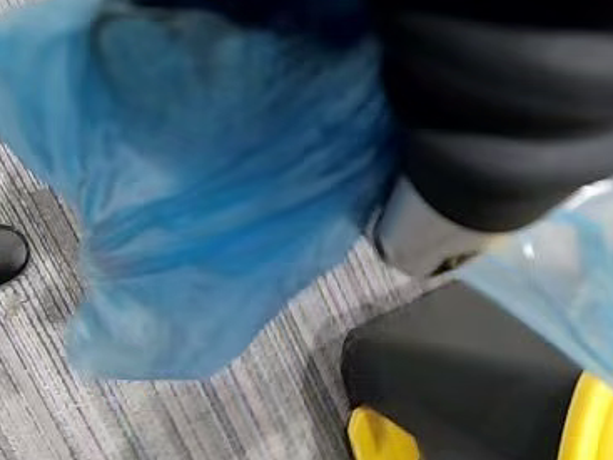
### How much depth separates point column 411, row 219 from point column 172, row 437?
50.1 cm

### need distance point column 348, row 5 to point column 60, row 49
5.1 cm

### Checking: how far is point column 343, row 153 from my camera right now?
8.8 cm

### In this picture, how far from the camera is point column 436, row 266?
10.4 cm

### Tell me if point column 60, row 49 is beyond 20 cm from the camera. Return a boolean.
false

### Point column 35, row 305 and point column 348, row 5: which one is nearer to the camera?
point column 348, row 5

